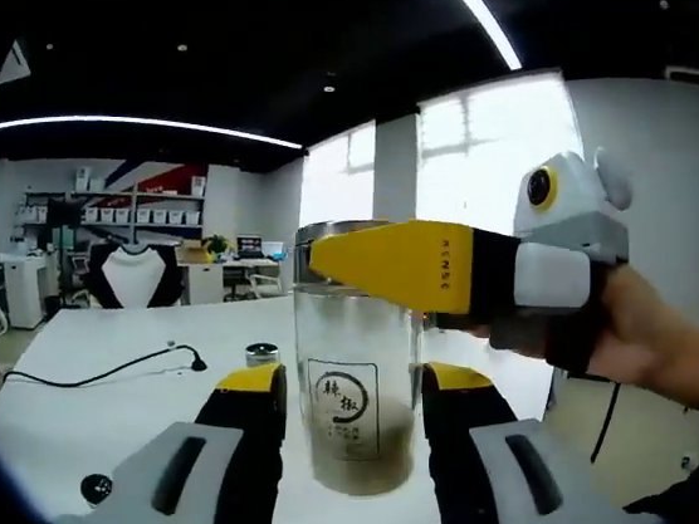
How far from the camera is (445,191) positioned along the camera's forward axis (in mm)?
2454

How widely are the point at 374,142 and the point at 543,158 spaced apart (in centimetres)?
212.7

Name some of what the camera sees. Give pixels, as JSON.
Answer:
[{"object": "clear seasoning bottle", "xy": [357, 385]}, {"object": "white table", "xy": [97, 403]}, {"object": "black cable", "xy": [112, 372]}]

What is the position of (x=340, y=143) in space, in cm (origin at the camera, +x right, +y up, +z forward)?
(-14.9, 177.1, 368.9)

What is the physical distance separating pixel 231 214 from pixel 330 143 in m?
2.446

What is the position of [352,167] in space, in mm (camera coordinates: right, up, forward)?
(40, 1299, 3483)

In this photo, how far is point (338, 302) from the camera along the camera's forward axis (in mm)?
79

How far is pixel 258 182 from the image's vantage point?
5257 millimetres

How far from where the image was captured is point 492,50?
1.616m

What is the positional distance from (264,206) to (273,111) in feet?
8.143

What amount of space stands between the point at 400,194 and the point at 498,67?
70.92 inches

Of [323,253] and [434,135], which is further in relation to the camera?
[434,135]

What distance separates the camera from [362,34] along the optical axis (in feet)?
5.656

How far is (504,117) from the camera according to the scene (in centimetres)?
186.9

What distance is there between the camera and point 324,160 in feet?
12.960

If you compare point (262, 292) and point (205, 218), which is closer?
point (262, 292)

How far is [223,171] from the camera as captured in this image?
4.709 metres
